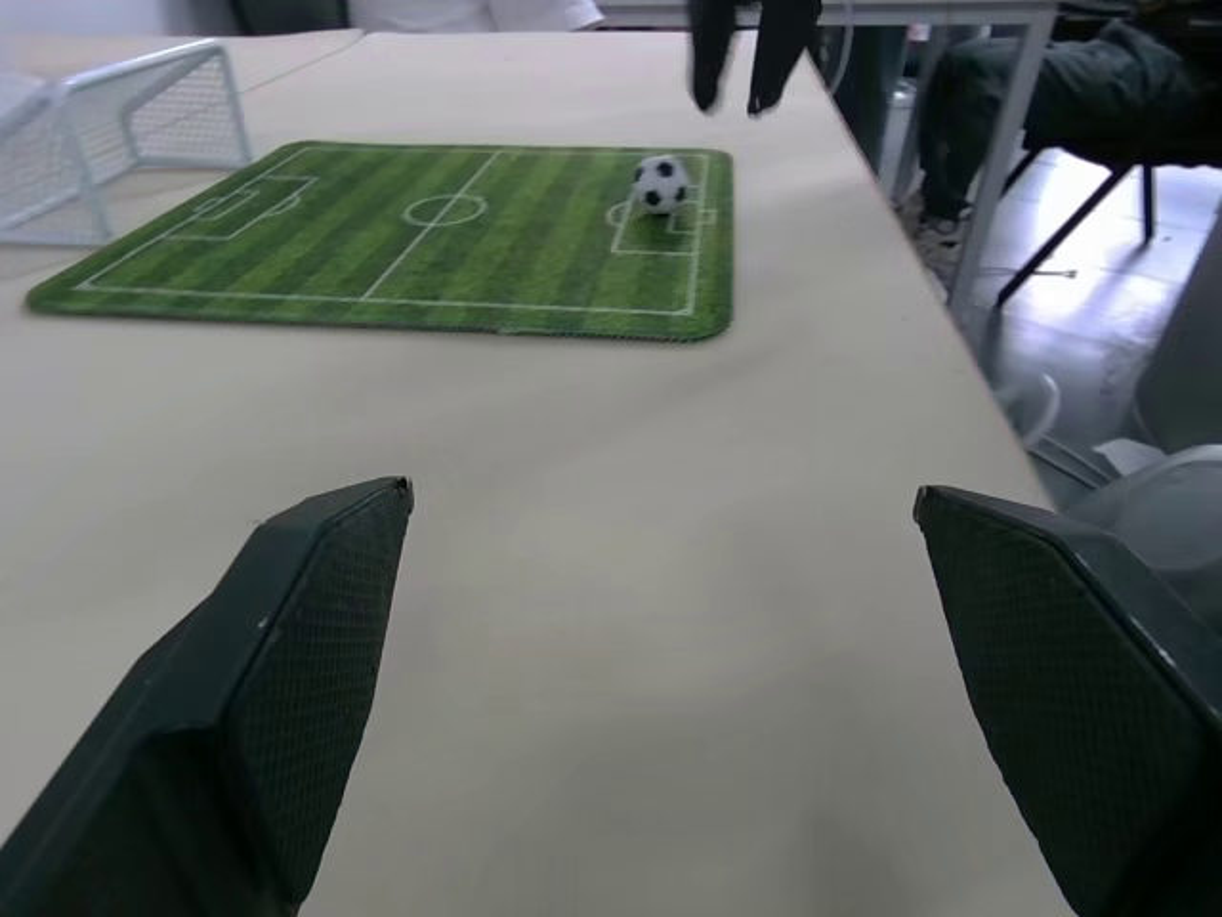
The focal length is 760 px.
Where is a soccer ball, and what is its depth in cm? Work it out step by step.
Location: (659, 186)
Edges: (661, 155), (661, 214)
Span in the image = 214 - 155 = 59 px
True span ≈ 2.1 cm
Distance from the camera = focal length × true span / span in the image = 760 × 2.1 / 59 = 27.1 cm
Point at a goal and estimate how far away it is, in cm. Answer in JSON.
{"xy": [79, 157], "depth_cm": 26.0}
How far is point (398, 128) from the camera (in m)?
0.41
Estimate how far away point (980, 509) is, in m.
0.09
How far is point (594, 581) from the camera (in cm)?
14.0
